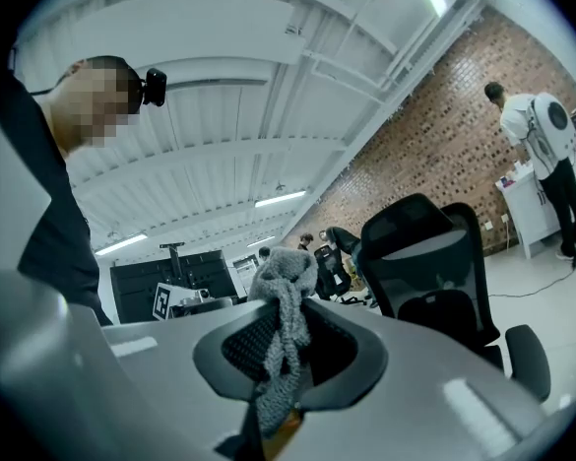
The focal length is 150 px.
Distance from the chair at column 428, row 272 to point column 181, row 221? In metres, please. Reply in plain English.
Somewhere around 3.48 m.
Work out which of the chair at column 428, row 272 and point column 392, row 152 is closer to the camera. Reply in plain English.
The chair at column 428, row 272 is closer.
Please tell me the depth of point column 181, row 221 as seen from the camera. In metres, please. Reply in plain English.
That's 2.65 m.
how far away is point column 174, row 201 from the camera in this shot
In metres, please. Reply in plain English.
It's roughly 2.13 m from the lens.
